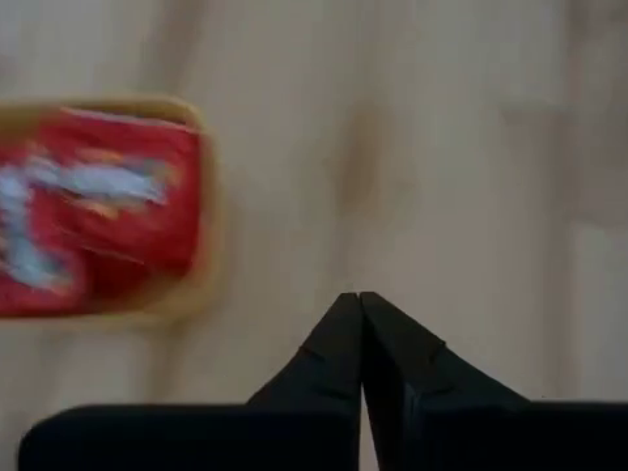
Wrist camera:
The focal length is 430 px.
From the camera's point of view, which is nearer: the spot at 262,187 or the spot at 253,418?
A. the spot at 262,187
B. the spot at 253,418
B.
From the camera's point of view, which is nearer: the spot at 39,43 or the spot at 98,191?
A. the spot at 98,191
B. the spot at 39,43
A.
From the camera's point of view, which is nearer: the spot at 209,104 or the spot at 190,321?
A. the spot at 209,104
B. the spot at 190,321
B.
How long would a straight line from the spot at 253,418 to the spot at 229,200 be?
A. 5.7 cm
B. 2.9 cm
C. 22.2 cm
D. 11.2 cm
C.
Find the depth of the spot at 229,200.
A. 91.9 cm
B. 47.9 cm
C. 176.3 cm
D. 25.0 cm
D.
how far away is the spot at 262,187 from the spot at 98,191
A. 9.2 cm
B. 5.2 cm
A.
